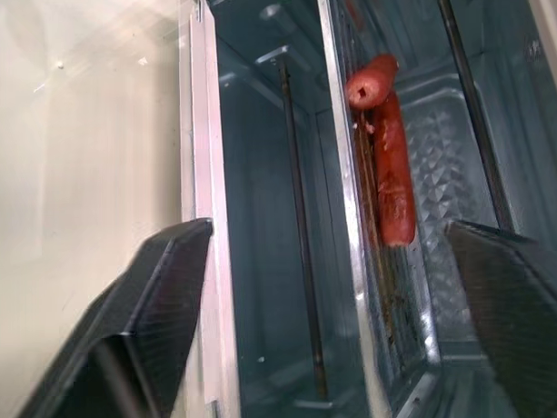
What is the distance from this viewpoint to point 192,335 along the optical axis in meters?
0.078

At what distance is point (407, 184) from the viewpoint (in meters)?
0.183

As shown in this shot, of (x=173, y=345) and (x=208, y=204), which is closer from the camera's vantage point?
(x=173, y=345)

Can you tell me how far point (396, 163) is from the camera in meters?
0.185

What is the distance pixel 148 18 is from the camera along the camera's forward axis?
0.217 metres

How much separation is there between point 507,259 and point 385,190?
11.2 centimetres

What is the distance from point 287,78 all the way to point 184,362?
25.0 cm

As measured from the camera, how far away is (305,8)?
0.233 m

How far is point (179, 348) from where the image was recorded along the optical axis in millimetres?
72

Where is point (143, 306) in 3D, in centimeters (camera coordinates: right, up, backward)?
(-2.3, -1.7, -6.2)

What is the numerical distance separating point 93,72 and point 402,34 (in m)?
0.214

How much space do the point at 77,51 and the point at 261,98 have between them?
0.140 meters

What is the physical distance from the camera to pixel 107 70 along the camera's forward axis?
0.210 metres

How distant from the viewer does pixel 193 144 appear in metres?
0.161

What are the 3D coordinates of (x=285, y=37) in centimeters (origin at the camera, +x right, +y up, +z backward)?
(0.5, 12.2, -25.4)

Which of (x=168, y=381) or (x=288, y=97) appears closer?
(x=168, y=381)

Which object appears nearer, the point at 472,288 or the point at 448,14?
the point at 472,288

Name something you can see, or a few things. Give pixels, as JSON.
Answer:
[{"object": "sausage tray", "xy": [459, 172]}]
